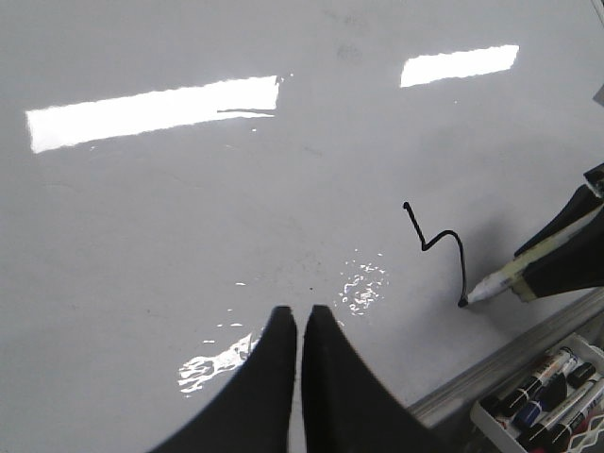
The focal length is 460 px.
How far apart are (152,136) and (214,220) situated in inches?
2.30

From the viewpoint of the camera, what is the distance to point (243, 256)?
0.888 feet

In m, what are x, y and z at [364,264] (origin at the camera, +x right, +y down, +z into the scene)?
(0.041, 0.038, 0.308)

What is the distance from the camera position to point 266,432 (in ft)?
0.209

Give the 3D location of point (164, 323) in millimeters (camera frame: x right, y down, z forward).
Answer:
(-71, 60, 242)

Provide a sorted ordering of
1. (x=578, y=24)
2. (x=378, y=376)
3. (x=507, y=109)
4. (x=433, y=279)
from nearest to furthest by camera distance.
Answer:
(x=378, y=376)
(x=433, y=279)
(x=507, y=109)
(x=578, y=24)

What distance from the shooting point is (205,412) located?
0.069 m

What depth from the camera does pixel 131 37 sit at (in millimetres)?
270

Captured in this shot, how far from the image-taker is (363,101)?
0.342 metres

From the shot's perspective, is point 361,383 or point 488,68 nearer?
point 361,383

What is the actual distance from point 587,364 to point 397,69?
0.467m

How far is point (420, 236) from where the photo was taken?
336 millimetres

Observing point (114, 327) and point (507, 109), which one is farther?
point (507, 109)

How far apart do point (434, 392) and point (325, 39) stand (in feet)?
0.833

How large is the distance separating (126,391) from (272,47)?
0.224 m

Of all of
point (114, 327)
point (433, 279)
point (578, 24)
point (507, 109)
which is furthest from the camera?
point (578, 24)

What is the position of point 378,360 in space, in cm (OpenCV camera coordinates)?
(4.8, 9.7, 29.4)

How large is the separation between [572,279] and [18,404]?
0.323 metres

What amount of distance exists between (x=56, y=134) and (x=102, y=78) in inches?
1.60

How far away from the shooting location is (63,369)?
0.711 feet

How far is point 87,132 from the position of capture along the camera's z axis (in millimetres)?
248

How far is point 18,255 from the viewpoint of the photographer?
219 mm

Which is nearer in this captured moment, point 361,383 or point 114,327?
point 361,383
